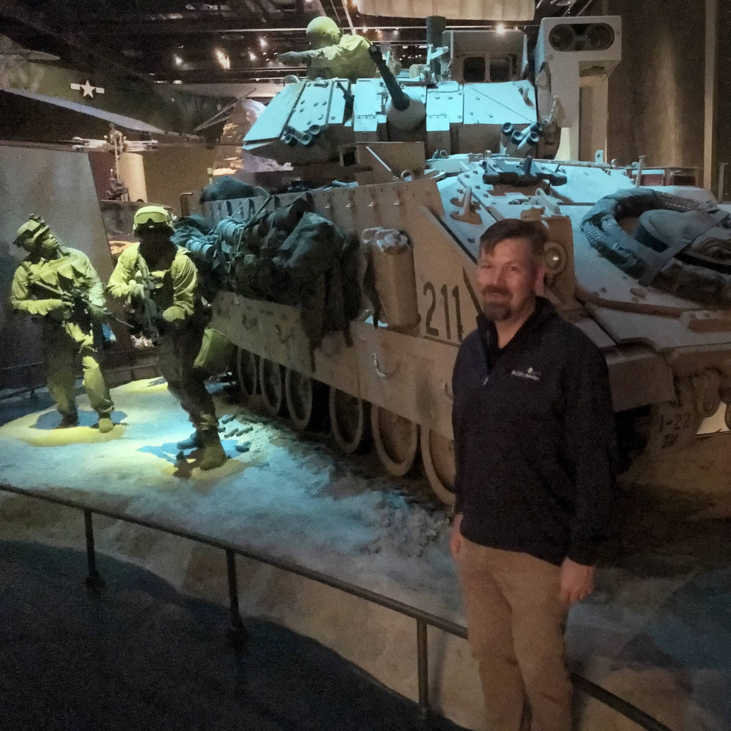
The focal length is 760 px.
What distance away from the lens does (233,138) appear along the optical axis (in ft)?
56.3

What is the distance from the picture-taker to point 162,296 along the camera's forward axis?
18.7ft

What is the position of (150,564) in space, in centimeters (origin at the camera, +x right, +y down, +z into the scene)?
(-123, 114, 436)

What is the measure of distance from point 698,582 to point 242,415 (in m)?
5.08

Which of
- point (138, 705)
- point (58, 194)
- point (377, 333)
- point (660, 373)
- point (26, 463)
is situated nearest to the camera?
point (138, 705)

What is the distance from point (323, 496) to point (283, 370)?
8.42ft

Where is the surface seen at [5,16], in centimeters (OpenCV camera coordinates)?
(-626, -608, 1325)

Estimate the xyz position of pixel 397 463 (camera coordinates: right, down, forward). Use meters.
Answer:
(0.24, 0.74, 5.74)

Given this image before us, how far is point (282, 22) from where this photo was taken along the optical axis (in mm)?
14164

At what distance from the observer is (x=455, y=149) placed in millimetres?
6742

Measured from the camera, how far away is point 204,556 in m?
4.28

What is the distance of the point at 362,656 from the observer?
3.35 meters

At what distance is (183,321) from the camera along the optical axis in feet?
18.5

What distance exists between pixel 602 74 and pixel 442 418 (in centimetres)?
481

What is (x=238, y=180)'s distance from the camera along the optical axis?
811 centimetres

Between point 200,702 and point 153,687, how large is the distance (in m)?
0.24

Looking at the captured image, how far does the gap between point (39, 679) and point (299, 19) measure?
43.6ft

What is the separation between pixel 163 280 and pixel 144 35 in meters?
11.2

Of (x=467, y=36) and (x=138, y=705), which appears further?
(x=467, y=36)

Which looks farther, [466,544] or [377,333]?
[377,333]

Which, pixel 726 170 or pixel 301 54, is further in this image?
pixel 726 170

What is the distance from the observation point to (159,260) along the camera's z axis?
18.7 feet

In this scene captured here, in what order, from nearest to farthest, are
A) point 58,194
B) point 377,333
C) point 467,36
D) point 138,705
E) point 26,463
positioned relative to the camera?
point 138,705
point 377,333
point 26,463
point 467,36
point 58,194
